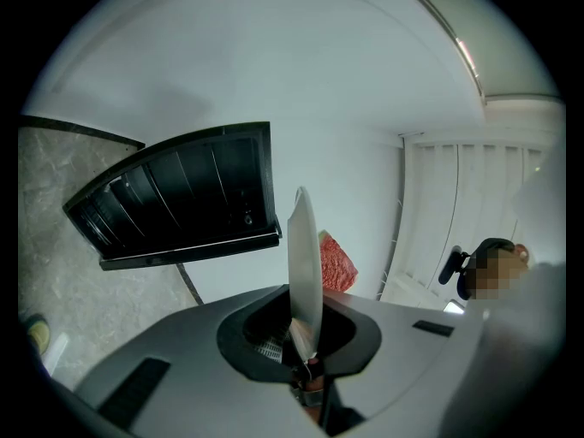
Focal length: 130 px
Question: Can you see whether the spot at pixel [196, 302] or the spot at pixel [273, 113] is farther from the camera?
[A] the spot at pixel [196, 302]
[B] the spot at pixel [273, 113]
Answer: A

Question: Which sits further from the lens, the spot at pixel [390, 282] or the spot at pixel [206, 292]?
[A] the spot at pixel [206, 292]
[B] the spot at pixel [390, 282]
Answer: B

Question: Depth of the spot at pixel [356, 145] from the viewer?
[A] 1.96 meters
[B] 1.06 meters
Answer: B

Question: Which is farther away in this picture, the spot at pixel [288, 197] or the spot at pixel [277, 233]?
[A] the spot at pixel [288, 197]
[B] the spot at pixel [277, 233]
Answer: A

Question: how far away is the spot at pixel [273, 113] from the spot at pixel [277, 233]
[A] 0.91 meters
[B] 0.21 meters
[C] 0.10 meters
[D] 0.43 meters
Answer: A

